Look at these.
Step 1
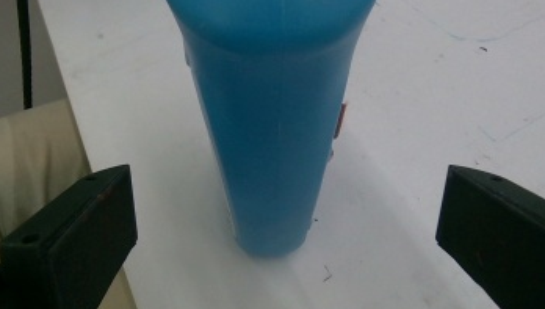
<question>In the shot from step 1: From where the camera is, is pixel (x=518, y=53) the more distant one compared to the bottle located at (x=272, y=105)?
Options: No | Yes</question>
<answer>Yes</answer>
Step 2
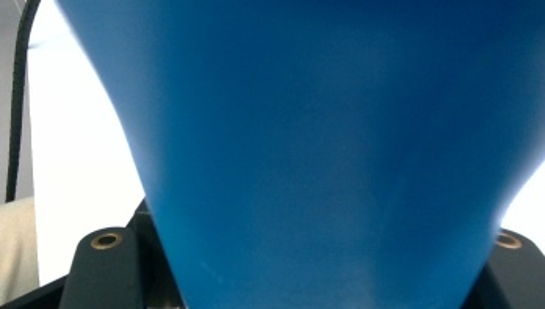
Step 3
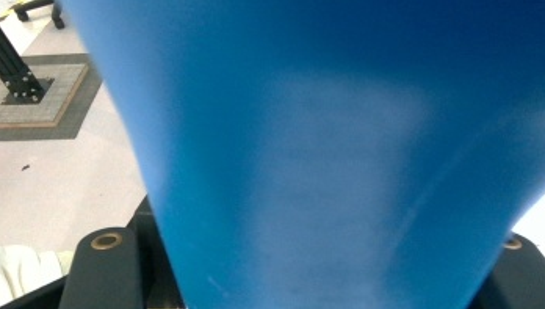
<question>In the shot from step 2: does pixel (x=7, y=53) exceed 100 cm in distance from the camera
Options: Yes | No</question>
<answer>Yes</answer>
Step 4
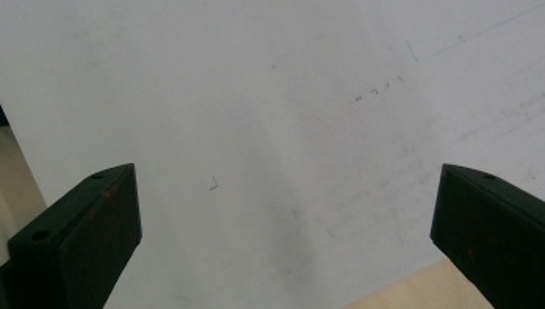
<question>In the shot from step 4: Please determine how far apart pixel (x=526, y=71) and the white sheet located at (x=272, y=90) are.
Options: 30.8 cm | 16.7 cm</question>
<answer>16.7 cm</answer>
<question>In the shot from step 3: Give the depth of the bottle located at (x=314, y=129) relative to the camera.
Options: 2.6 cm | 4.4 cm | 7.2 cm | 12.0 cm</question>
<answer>4.4 cm</answer>
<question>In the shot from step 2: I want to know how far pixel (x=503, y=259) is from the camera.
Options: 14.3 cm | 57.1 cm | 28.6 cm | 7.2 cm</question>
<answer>7.2 cm</answer>
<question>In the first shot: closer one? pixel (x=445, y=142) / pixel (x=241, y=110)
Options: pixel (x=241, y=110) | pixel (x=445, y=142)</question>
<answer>pixel (x=241, y=110)</answer>
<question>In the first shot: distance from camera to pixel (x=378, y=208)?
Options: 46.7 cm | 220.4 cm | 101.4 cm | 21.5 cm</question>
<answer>21.5 cm</answer>
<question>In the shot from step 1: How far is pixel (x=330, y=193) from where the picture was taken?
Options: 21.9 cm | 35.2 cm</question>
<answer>21.9 cm</answer>
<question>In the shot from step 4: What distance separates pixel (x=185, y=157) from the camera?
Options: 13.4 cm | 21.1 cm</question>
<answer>21.1 cm</answer>
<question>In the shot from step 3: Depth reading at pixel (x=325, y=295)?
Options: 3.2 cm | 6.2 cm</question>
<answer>6.2 cm</answer>
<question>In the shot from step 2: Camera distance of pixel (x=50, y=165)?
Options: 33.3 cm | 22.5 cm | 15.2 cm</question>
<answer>22.5 cm</answer>
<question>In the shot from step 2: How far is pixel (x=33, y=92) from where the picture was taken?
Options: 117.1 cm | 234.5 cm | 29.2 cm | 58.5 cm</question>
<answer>29.2 cm</answer>
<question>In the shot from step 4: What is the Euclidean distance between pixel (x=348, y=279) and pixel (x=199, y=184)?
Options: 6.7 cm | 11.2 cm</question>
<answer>11.2 cm</answer>
